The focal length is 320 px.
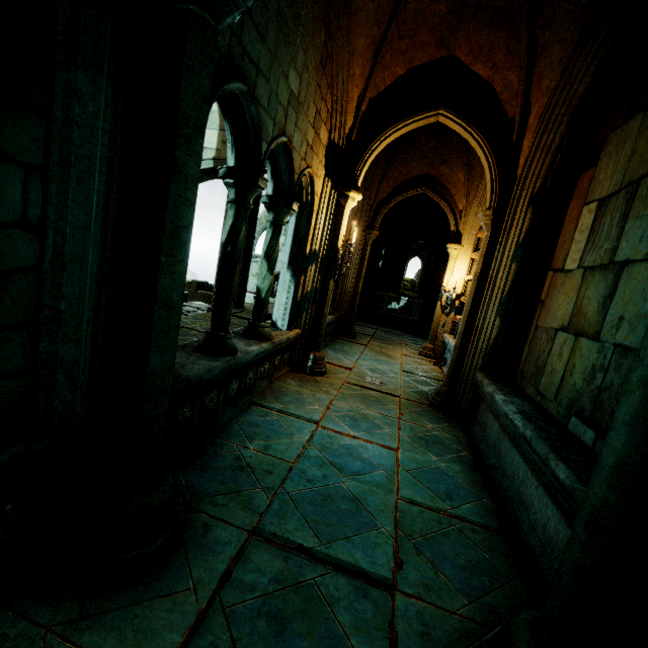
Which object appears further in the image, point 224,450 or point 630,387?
point 224,450

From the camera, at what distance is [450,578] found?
7.27ft

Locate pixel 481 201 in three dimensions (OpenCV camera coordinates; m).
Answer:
(3.91, -3.03, 8.05)

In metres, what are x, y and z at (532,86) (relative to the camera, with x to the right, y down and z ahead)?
(2.76, -3.15, 4.30)

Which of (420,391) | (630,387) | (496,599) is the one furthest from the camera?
(420,391)

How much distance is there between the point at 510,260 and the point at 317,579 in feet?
14.9

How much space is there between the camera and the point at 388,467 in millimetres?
3457

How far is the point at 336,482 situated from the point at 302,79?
4229 mm

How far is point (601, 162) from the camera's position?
3.73 metres

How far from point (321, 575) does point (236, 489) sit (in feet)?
3.06

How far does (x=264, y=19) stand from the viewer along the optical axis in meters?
2.69

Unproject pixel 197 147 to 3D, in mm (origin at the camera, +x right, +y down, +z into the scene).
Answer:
(-656, -919, 1686)

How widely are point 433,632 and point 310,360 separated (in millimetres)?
4195

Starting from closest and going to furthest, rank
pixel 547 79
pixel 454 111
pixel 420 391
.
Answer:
pixel 547 79 < pixel 454 111 < pixel 420 391

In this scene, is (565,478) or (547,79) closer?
(565,478)

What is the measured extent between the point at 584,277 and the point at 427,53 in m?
3.86

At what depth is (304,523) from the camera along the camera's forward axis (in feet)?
7.79

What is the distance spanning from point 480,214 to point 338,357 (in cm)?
392

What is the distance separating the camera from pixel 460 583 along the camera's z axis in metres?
2.19

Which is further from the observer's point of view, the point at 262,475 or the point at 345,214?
the point at 345,214

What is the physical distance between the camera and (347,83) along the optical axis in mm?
4582

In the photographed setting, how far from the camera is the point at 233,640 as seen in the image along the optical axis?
164 centimetres

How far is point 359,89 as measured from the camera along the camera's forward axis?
4.86 m
